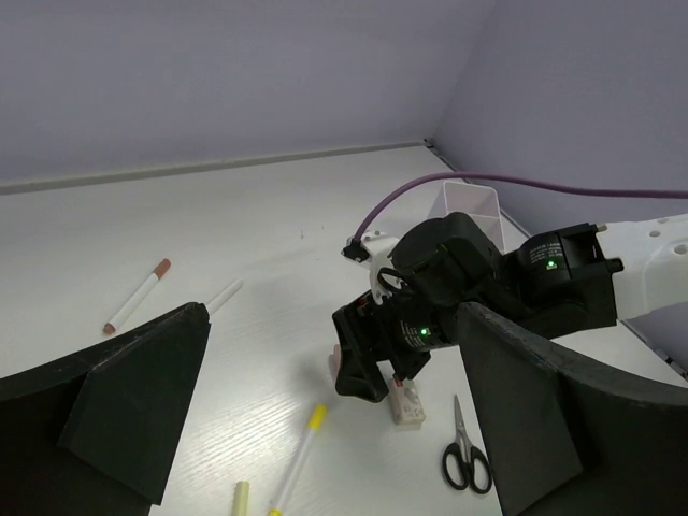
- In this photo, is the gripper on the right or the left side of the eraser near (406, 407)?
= left
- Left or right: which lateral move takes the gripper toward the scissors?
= right
